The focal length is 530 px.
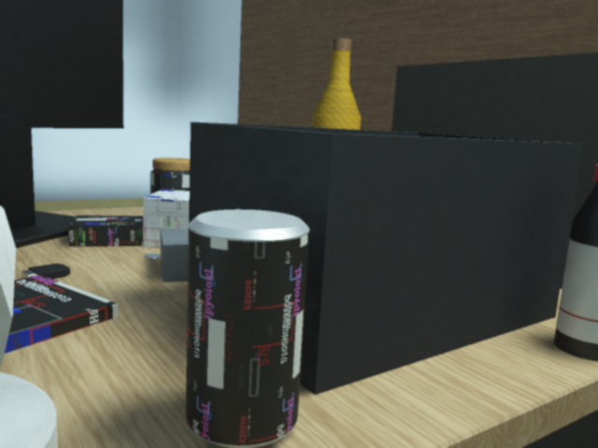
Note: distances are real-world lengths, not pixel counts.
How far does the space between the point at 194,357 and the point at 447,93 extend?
103.9 cm

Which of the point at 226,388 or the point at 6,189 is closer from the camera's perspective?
the point at 226,388

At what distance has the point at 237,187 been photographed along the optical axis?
1.360ft

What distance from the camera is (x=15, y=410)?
0.252m

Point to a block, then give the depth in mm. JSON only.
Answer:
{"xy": [174, 255], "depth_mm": 562}

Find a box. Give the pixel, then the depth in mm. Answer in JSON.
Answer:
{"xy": [106, 231], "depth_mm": 693}

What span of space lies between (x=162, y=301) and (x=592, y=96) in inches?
32.15

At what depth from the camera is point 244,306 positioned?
0.269 m

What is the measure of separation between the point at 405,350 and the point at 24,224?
579 millimetres

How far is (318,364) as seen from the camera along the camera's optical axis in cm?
34.7

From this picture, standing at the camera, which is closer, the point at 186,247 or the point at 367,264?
the point at 367,264

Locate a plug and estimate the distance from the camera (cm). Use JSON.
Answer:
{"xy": [48, 271], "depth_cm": 54.9}

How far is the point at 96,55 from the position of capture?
2.843 ft

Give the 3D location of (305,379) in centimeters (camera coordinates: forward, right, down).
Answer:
(35.9, 0.4, 10.5)

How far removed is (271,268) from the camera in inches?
10.57

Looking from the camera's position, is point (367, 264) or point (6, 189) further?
point (6, 189)

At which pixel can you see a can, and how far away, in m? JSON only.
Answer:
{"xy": [245, 326], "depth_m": 0.271}

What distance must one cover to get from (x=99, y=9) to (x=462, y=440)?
836 millimetres

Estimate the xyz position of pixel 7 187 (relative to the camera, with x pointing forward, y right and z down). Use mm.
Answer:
(703, -385, -49)

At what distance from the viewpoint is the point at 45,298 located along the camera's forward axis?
0.463 metres

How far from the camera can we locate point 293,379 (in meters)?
0.295
